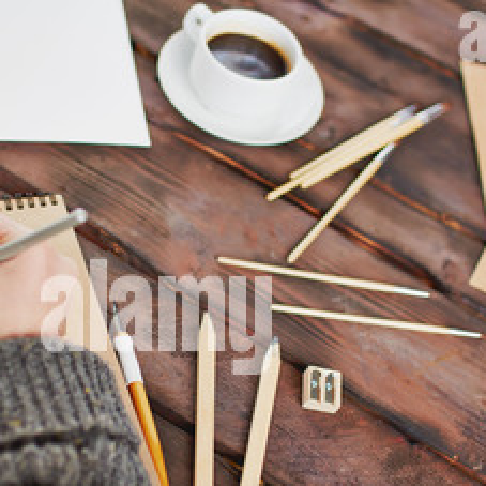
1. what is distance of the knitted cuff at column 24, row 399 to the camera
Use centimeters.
43.4 cm, roughly.
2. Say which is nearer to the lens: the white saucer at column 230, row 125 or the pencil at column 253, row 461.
The pencil, by the look of it.
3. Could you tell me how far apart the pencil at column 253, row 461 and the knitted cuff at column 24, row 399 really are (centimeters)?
The distance is about 16.8 cm.
